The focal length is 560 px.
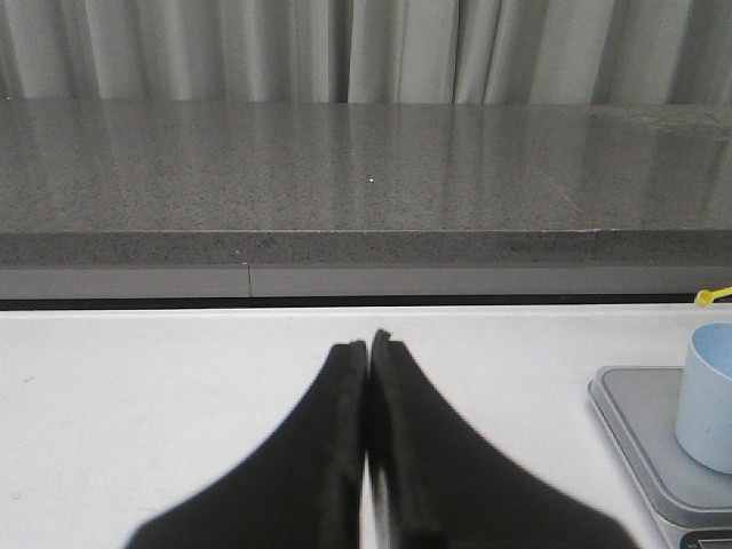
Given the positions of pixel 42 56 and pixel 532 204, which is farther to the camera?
pixel 42 56

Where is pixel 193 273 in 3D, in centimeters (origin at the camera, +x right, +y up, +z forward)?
(-18.7, -2.7, 60.8)

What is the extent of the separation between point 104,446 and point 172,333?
0.499 feet

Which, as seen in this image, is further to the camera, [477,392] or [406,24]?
[406,24]

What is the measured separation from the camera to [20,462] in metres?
0.43

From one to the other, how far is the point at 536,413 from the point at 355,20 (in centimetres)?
84.2

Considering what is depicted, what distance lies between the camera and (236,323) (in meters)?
0.60

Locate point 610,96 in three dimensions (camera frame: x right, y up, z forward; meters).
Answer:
(0.527, 0.330, 1.224)

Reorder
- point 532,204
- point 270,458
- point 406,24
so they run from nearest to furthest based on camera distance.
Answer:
point 270,458, point 532,204, point 406,24

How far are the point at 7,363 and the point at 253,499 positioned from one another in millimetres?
574

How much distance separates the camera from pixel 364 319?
60.8 cm

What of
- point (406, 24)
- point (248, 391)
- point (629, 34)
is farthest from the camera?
point (629, 34)

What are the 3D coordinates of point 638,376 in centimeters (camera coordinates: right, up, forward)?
(22.8, -10.7, 47.4)

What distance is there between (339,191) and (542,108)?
0.63 metres

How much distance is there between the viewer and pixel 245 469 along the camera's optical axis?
0.238ft

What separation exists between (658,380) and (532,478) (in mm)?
465

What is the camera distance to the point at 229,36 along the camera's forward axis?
111.5 cm

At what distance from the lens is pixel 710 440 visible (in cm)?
37.7

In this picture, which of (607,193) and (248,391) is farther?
(607,193)

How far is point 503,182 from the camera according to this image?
72.8cm

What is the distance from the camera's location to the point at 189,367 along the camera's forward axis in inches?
20.94

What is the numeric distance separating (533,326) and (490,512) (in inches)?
22.33

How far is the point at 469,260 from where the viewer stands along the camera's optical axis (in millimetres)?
605
